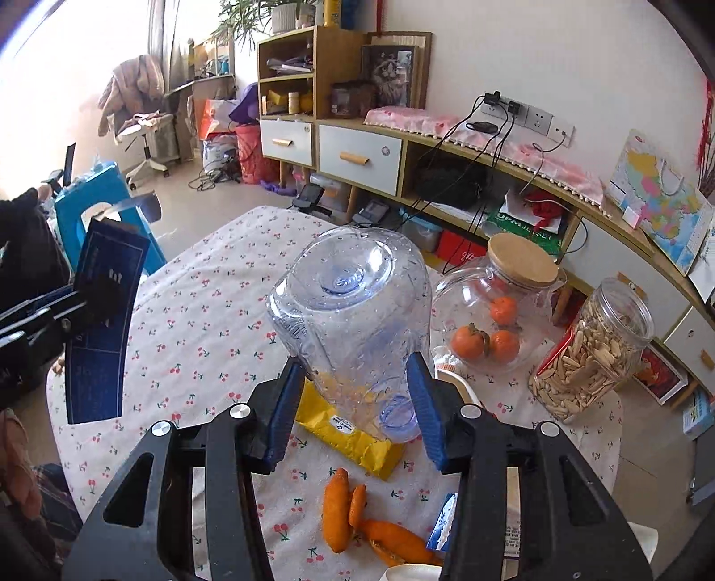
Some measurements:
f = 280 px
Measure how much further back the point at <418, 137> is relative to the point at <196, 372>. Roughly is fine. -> 451 mm
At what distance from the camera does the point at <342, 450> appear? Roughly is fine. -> 219 mm
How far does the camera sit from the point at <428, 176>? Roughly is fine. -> 799 mm
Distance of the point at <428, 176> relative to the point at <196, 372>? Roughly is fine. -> 809 mm
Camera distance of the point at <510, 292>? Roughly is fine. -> 243 mm
